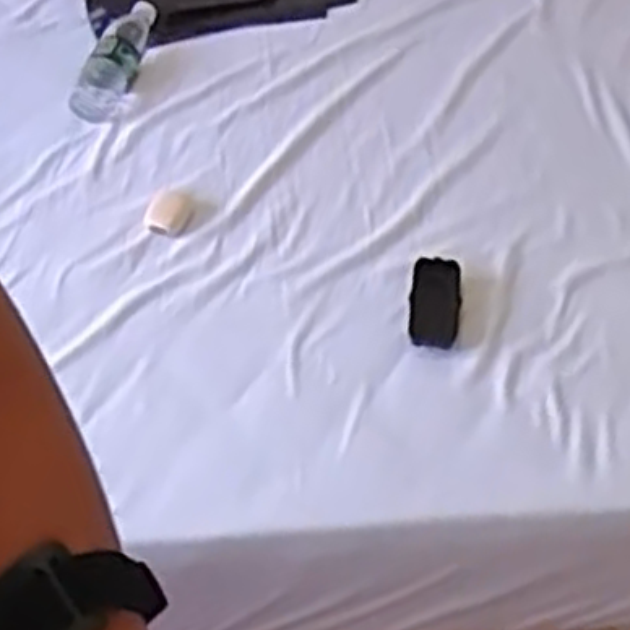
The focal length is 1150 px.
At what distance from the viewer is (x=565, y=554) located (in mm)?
1173

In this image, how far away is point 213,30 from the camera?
1661mm

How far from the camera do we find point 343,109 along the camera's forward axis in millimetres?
1543

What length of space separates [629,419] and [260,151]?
0.583 metres

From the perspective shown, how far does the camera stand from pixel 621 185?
1.481 metres

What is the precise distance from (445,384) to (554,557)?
0.201 meters

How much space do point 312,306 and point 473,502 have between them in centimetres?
29.4

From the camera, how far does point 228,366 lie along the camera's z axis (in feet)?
4.164

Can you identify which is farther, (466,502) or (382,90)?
(382,90)

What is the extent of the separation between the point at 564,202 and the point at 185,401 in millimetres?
552

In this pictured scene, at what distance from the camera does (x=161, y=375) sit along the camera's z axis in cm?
128.5

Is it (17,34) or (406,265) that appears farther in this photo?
(17,34)

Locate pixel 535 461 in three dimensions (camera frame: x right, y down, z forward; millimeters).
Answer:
(217, 144, 1161)

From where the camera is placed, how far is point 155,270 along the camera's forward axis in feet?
4.421

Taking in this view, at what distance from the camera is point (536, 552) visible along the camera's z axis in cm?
116.7

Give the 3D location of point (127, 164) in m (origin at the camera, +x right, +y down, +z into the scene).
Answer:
(-0.247, -0.197, 1.491)

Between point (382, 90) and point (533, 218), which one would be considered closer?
point (533, 218)

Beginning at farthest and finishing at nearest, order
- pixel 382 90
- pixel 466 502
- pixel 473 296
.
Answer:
1. pixel 382 90
2. pixel 473 296
3. pixel 466 502

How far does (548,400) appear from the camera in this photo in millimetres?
1197

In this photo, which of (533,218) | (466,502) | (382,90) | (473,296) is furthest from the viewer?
(382,90)

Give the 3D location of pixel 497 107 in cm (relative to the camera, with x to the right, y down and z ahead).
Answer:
(24.3, -27.6, 152.4)

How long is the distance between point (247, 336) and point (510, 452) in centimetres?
31.4

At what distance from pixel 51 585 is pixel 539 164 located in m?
1.232
